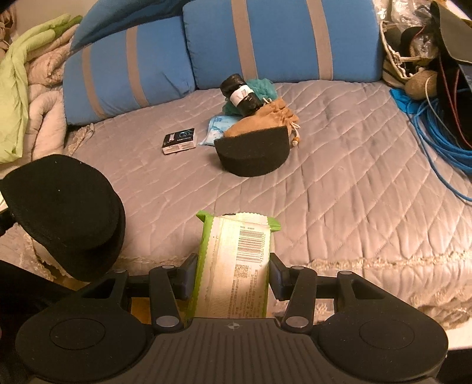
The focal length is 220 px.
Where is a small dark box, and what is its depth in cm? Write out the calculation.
Pixel: (179, 141)
Endpoints: (161, 145), (196, 137)
Size in pixels = sqrt((196 - 161)^2 + (145 - 137)^2) = 36 px
Actual size ≈ 7.4 cm
Depth = focal length * actual size / size in pixels = 220 * 7.4 / 36 = 45.2 cm
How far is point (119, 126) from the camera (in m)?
0.641
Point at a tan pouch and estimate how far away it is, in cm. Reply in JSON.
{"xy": [265, 118], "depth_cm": 36.8}
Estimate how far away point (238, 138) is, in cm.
33.7
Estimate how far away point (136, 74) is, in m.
0.579
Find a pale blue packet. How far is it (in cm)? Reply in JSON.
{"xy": [214, 131], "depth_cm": 42.5}
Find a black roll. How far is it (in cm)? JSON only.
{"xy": [242, 94], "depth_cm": 35.7}
